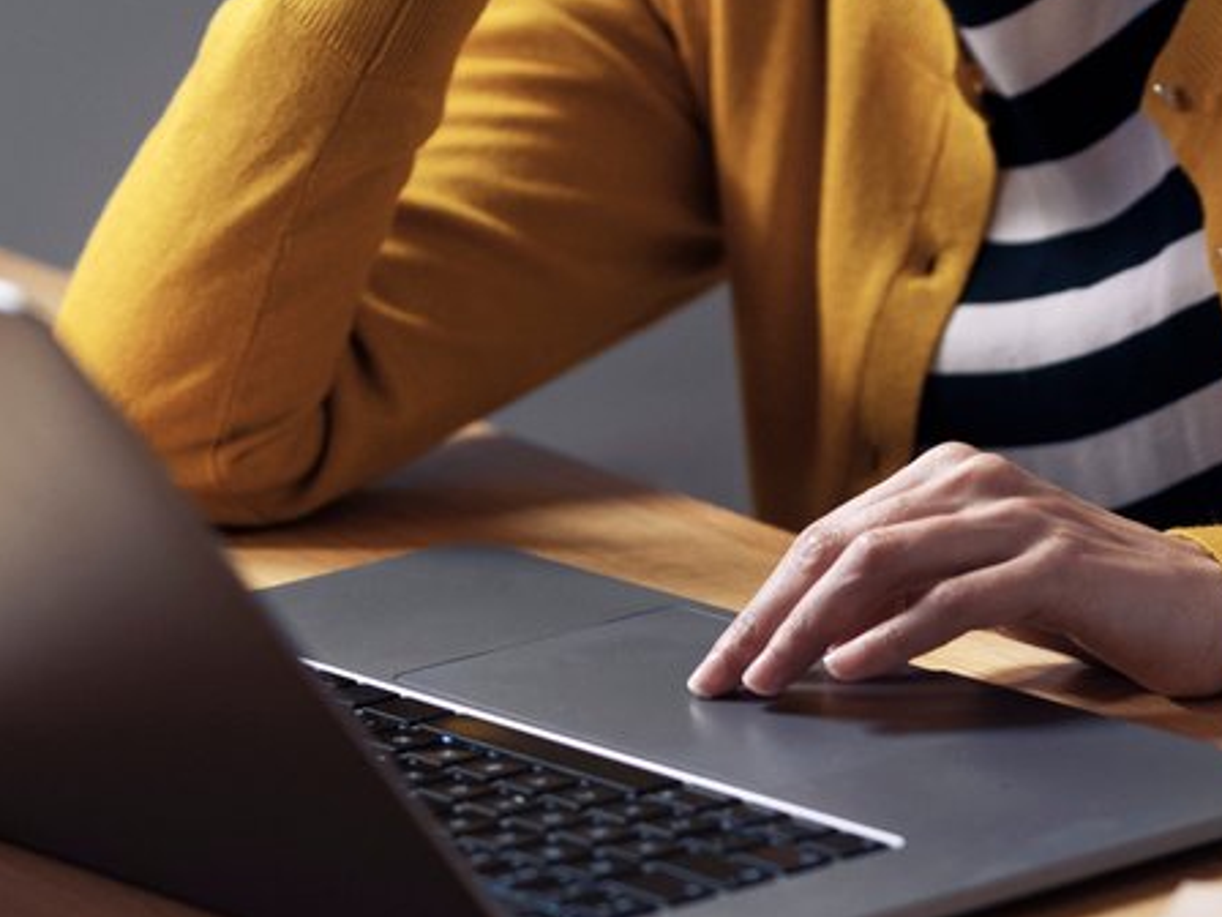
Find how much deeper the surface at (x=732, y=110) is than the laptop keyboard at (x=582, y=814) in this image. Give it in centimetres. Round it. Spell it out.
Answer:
sixty-three centimetres
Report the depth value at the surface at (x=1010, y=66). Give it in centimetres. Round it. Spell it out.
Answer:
two hundred thirty-six centimetres
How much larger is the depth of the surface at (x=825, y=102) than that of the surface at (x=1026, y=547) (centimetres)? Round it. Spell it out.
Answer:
fifty-one centimetres
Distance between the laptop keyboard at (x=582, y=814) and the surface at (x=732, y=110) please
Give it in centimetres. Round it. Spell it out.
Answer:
seventy centimetres
